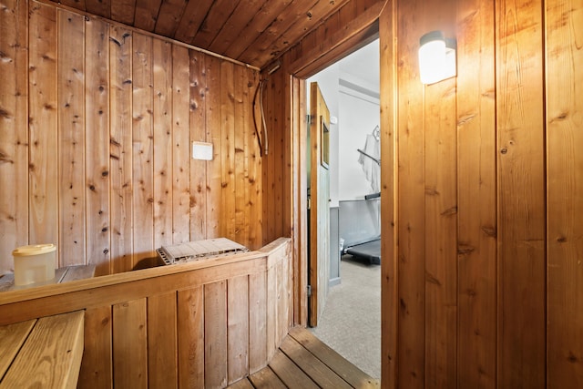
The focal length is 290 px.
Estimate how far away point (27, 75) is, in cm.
94.2
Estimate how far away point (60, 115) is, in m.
0.98
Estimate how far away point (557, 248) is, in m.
0.62
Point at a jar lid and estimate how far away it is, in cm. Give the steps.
Position in the image: (34, 250)
Edge pixels: (12, 252), (56, 247)
Apparent span = sqrt((56 - 12)**2 + (252 - 247)**2) = 44 px
Physical span ~ 11.9 cm
Depth = focal length * physical span / apparent span = 290 * 11.9 / 44 = 78.4 cm
